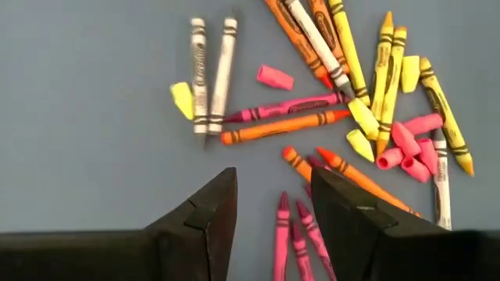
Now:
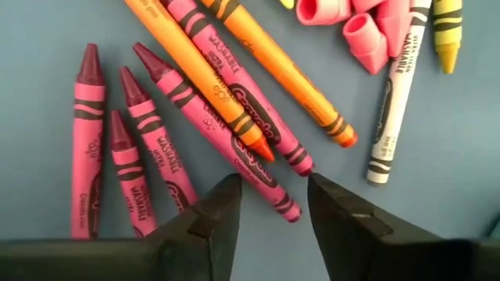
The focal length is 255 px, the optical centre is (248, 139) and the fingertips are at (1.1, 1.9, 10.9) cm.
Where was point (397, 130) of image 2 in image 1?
[448, 214]
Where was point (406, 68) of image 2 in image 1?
[443, 178]
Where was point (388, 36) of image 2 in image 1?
[427, 164]
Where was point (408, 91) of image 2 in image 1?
[448, 191]
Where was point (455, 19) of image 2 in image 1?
[463, 150]
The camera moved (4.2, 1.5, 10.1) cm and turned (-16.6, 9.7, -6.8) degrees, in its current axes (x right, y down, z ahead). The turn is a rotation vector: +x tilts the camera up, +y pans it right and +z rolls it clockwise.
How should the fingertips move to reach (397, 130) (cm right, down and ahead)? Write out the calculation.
Same point in image 1: (448, 214)
Lens distortion: small, but the shift is too small to rely on once the turn is undone
Estimated depth: about 10.5 cm
Right of the camera = (x - centre x) * depth / focal length = (397 - 248) * 10.5 / 255 = 6.1 cm
Down from the camera = (y - centre y) * depth / focal length = (130 - 139) * 10.5 / 255 = -0.4 cm
Offset = (right, down, depth) - fingertips = (6.1, -0.4, 10.5) - (1.1, 1.9, 10.9) = (5.0, -2.3, -0.4) cm
Between the fingers? no
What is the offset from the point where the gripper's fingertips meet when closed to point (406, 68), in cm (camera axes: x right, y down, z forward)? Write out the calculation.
Same point in image 1: (443, 178)
Lens distortion: too large to triangulate
Estimated depth: about 9.7 cm
Right of the camera = (x - centre x) * depth / focal length = (406 - 248) * 9.7 / 255 = 6.0 cm
Down from the camera = (y - centre y) * depth / focal length = (68 - 139) * 9.7 / 255 = -2.7 cm
Offset = (right, down, depth) - fingertips = (6.0, -2.7, 9.7) - (1.1, 1.9, 10.9) = (4.9, -4.6, -1.2) cm
Between the fingers? no
